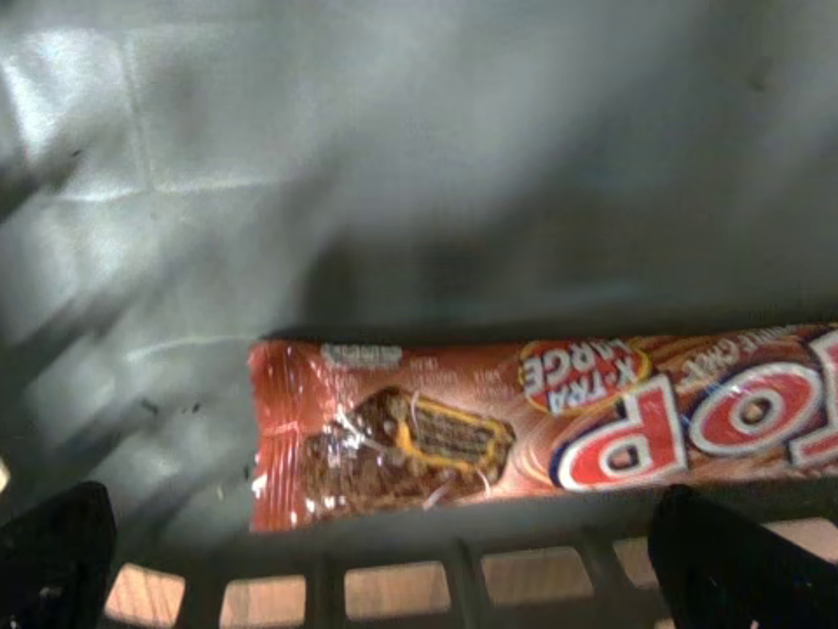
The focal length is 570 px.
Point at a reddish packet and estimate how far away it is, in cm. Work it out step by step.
Pixel: (405, 427)
Endpoints: (587, 339), (595, 489)
Size in pixels = √((595 − 587)² + (489 − 339)²) = 150 px
Real size ≈ 3.8 cm
Distance = focal length × real size / size in pixels = 570 × 3.8 / 150 = 14.4 cm
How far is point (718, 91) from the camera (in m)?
0.125
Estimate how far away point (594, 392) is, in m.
0.134
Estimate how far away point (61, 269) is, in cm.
13.0
